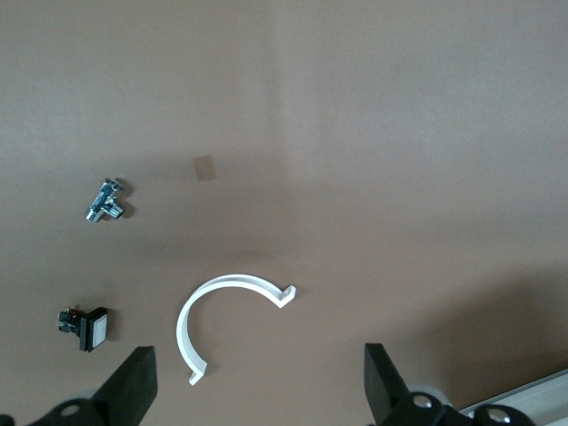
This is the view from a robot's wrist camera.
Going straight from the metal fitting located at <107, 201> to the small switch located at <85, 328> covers 6.7 inches.
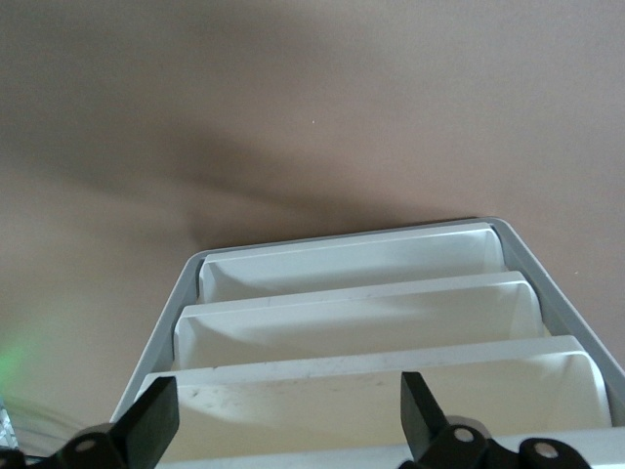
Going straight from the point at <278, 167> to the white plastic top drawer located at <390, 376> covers 7.2 inches.
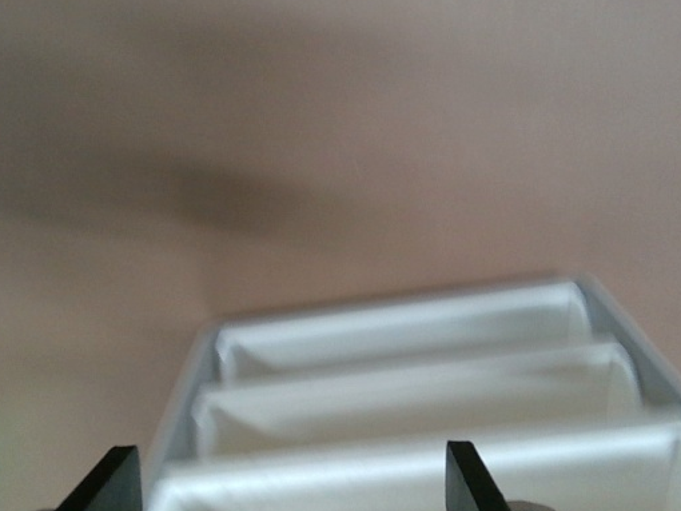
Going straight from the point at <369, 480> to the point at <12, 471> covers 16.2 inches.
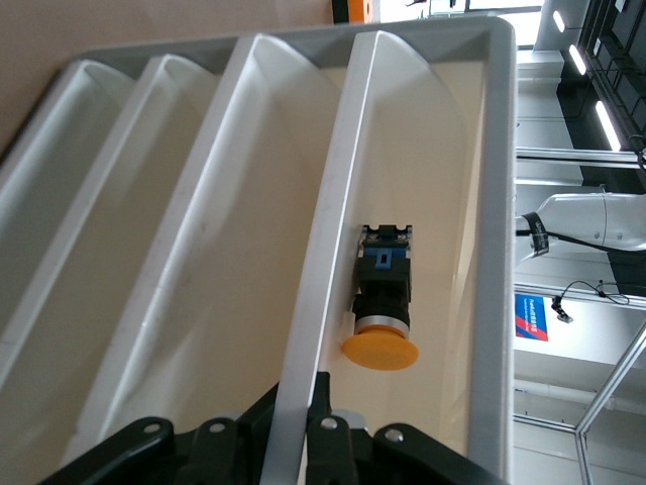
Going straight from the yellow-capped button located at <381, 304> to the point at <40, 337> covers 6.4 inches.
